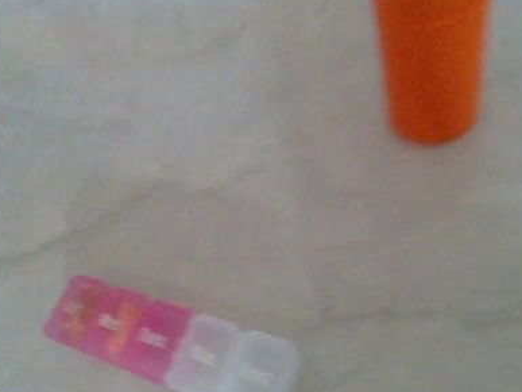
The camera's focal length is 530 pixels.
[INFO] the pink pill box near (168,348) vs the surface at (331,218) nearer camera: pink pill box near (168,348)
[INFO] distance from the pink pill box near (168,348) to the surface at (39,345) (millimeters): 104
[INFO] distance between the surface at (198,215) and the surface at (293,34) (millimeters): 158
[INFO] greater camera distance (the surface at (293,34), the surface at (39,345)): surface at (293,34)
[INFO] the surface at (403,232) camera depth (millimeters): 284
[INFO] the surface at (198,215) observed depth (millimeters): 330
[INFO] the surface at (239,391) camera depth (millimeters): 261
